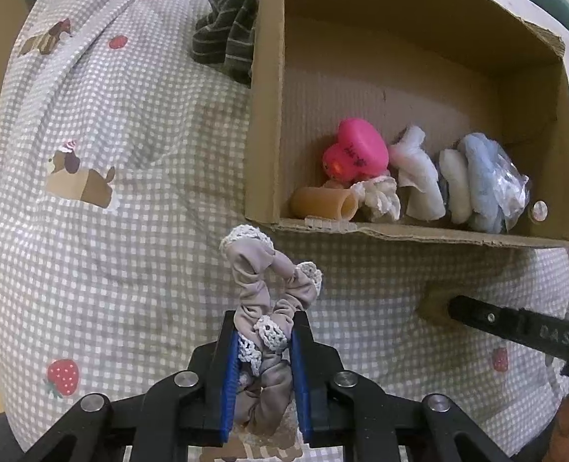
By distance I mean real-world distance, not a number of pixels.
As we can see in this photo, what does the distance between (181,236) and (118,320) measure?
0.222 feet

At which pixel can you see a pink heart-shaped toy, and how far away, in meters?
[356, 153], 0.193 meters

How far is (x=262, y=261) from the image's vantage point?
0.354 feet

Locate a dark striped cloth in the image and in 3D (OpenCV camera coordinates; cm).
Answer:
(228, 27), at (-4.5, -17.6, 22.3)

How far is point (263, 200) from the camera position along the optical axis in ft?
0.430

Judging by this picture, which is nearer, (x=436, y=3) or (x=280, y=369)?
(x=280, y=369)

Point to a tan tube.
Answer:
(321, 203)

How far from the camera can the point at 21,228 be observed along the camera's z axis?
16.9 cm

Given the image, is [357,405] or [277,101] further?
[277,101]

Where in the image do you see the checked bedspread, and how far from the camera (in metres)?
(127, 279), 0.175 metres

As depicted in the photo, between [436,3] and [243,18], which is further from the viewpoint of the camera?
[243,18]

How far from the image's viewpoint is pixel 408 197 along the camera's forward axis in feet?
0.777

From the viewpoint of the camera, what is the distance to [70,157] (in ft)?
0.622

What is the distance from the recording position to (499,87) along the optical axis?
265mm

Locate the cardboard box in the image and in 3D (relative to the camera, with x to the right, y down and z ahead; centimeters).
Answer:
(369, 231), at (3.7, 0.0, 13.3)

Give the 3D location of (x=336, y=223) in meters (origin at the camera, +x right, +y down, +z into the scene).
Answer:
(0.022, -0.003, 0.132)

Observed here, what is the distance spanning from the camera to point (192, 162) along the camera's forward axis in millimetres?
209

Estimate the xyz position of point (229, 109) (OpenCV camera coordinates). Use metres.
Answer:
(-0.042, -0.096, 0.229)

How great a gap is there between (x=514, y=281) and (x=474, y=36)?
224mm

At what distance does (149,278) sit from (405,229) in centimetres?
14.9

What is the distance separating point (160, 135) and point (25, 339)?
0.183 meters

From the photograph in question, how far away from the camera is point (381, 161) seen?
0.664 feet
